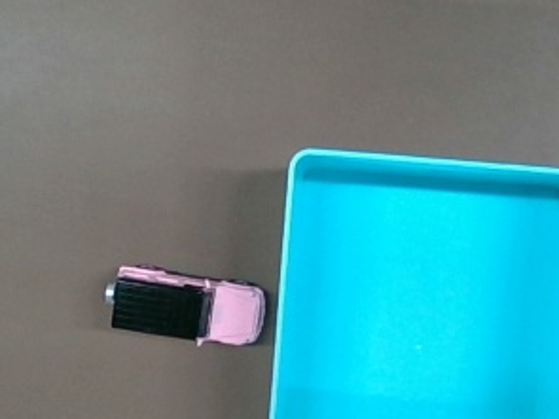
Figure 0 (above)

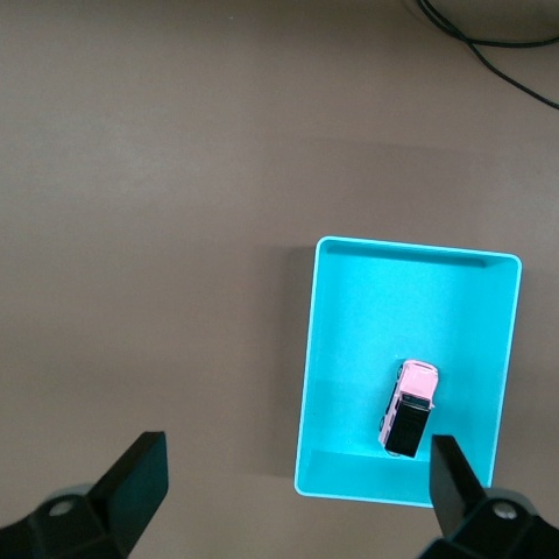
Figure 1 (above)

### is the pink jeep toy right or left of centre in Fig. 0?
left

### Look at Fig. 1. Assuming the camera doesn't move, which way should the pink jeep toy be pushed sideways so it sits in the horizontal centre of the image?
left

